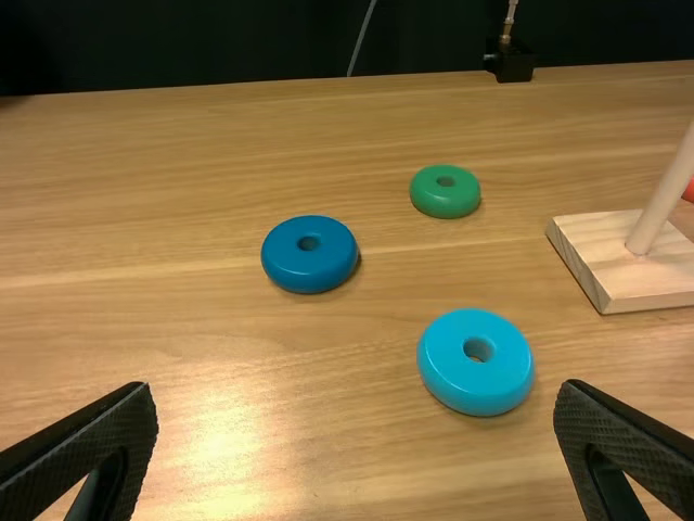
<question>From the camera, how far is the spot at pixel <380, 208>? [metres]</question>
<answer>around 0.355 metres</answer>
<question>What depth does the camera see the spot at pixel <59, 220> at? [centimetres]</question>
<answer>around 34.9 centimetres</answer>
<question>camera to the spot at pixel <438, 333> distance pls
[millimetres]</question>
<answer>around 236 millimetres</answer>
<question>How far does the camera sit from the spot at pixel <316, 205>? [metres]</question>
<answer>around 0.358 metres</answer>
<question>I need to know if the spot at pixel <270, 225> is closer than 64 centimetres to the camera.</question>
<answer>yes</answer>
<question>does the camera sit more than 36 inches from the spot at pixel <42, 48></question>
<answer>no</answer>
